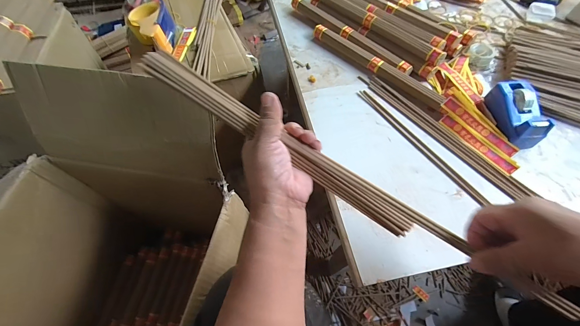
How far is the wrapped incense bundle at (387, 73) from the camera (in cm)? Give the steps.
Endpoints: (313, 30), (441, 104)
Real span ≈ 28.2 cm
Apparent span = √((441 - 313)² + (104 - 30)²) = 148 px
Focal length ≈ 270 px
Distance from the camera = focal length · real span / apparent span = 270 · 28.2 / 148 = 51.4 cm
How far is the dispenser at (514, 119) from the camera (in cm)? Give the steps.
Endpoints: (499, 82), (535, 145)
Real span ≈ 11.5 cm
Apparent span = √((535 - 499)² + (145 - 82)²) = 73 px
Distance from the camera = focal length · real span / apparent span = 270 · 11.5 / 73 = 42.5 cm
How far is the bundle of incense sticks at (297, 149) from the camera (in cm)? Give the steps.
Endpoints: (144, 54), (411, 228)
Real span ≈ 32.7 cm
Apparent span = √((411 - 144)² + (228 - 54)²) = 319 px
Distance from the camera = focal length · real span / apparent span = 270 · 32.7 / 319 = 27.7 cm
